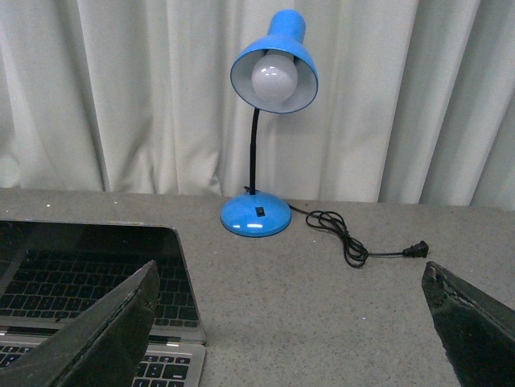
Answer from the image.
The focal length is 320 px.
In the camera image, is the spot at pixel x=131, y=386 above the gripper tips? no
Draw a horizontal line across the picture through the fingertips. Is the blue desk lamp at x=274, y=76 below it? no
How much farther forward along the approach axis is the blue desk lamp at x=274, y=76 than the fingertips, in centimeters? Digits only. 34.3
